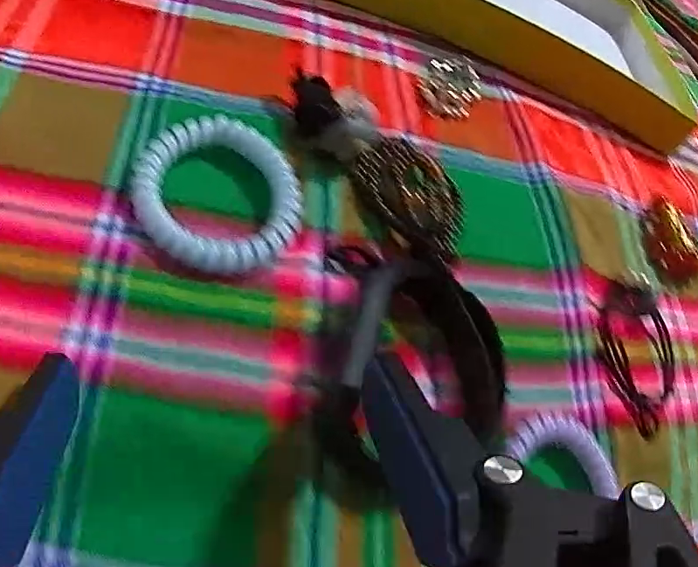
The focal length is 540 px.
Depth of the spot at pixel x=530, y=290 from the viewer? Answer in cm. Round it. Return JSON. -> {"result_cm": 19}
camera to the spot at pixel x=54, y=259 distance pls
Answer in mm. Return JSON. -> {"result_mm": 133}
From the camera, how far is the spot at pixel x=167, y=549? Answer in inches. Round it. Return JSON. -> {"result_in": 4}
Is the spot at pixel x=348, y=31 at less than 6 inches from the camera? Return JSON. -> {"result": false}
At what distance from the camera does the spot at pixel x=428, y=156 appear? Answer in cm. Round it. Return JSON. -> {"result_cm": 19}
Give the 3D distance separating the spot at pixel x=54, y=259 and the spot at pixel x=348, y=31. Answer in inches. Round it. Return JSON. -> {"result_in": 7}
